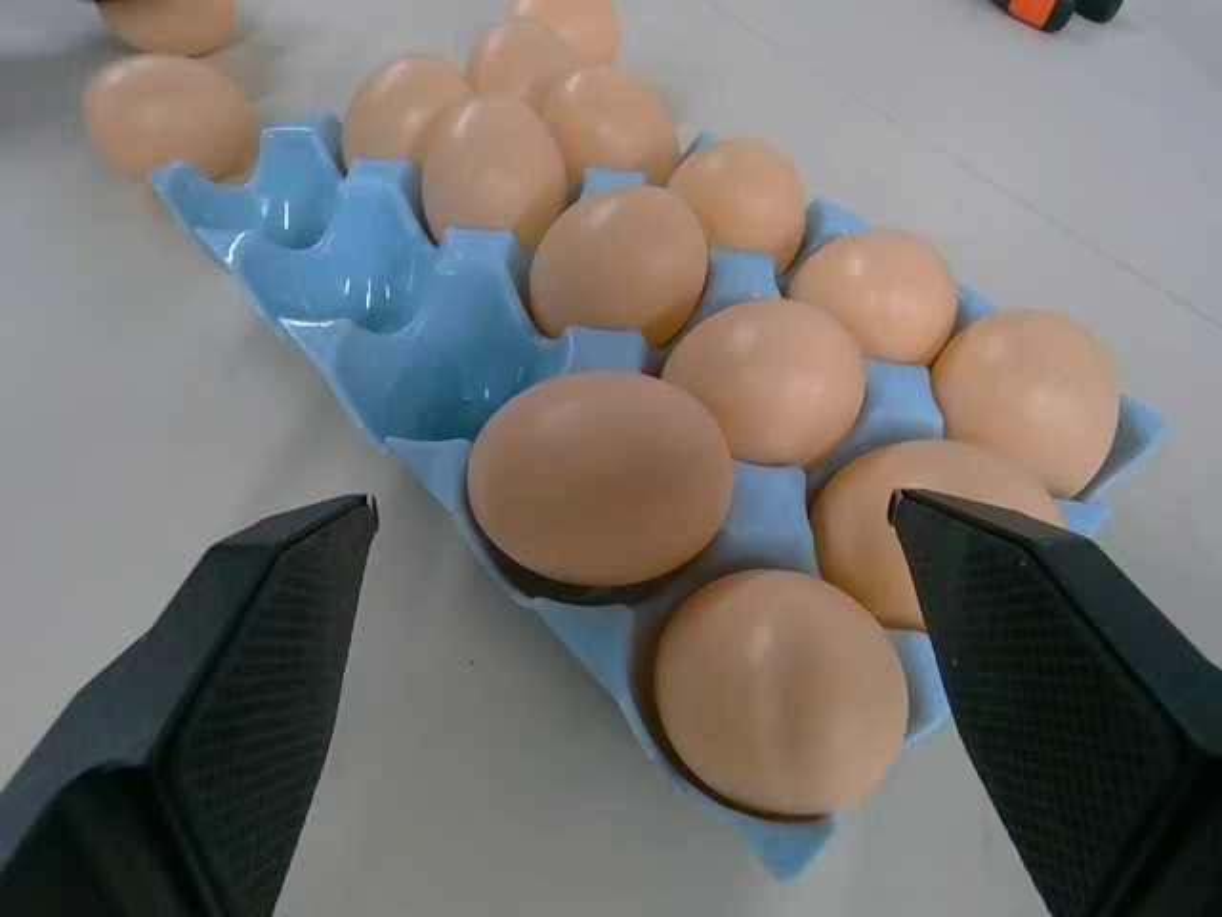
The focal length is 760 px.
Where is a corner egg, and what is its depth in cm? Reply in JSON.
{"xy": [493, 167], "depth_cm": 18.9}
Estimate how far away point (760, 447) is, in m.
0.15
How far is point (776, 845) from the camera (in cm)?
11.1
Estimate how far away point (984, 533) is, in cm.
8.0
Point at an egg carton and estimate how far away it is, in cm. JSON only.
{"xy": [422, 339], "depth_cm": 17.8}
